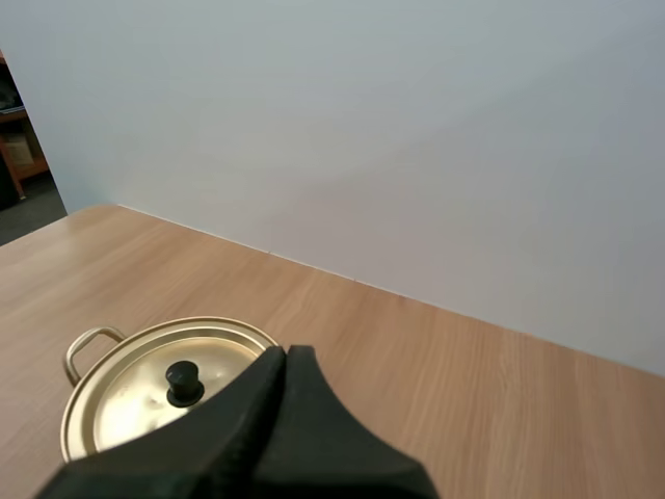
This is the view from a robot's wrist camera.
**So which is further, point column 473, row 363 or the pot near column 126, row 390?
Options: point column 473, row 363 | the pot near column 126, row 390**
point column 473, row 363

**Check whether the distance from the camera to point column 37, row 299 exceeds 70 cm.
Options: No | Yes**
No

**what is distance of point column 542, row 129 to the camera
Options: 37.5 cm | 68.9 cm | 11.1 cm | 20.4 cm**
37.5 cm

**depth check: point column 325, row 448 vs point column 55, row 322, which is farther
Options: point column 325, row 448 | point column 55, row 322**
point column 55, row 322

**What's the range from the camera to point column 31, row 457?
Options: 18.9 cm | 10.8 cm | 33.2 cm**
33.2 cm

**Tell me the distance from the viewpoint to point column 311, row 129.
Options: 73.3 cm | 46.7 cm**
46.7 cm

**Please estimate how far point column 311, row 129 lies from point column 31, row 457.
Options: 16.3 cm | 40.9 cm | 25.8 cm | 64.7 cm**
40.9 cm

